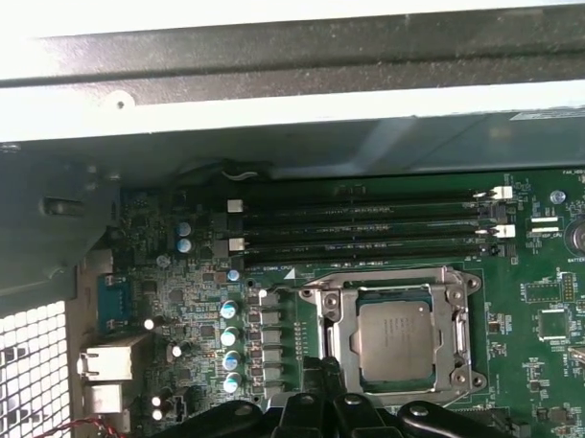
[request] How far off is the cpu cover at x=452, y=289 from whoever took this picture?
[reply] around 20.5 centimetres
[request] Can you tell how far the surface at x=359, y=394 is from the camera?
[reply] around 11.2 centimetres
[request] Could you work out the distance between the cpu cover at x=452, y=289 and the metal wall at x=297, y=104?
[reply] around 17.2 centimetres
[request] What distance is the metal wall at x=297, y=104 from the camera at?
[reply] around 6.9 centimetres
